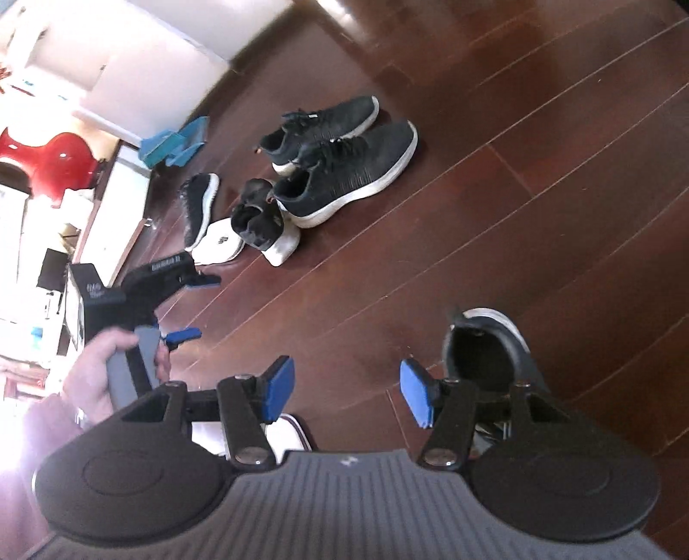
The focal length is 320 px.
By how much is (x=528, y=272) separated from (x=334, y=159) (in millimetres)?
317

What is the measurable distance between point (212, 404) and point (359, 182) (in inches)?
17.22

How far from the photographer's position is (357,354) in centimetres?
45.3

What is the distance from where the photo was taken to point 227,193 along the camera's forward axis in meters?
0.831

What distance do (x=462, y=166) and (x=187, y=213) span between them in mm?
724

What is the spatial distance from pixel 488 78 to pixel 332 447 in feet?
2.099

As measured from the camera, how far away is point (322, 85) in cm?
68.6

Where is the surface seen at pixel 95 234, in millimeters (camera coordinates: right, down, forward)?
(-1103, -261, 1132)

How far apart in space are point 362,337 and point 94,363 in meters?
0.344

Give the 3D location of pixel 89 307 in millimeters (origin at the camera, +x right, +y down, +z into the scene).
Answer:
(-207, 12, 207)

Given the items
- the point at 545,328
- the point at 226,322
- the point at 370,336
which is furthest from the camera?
the point at 226,322

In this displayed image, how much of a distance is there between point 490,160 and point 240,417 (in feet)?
1.454

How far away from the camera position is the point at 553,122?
0.328 m

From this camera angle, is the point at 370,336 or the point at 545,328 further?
the point at 370,336

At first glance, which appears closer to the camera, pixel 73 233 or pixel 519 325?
pixel 519 325

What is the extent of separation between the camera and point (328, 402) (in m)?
0.464

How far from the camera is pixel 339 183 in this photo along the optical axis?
1.546 ft

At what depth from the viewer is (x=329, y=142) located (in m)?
0.468

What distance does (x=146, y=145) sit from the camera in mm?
1091

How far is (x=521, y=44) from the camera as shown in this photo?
0.371 meters

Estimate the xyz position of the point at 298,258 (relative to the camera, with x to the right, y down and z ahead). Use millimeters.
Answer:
(-75, -62, 575)

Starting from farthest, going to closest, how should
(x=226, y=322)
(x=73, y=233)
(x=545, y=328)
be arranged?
(x=73, y=233)
(x=226, y=322)
(x=545, y=328)
